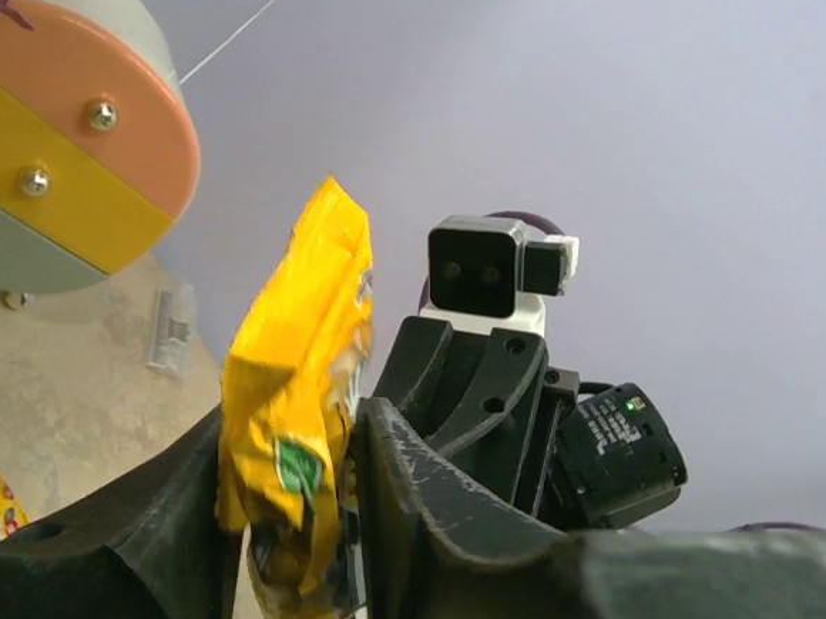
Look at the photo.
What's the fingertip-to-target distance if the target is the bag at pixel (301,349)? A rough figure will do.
The bag at pixel (301,349) is 2 inches away.
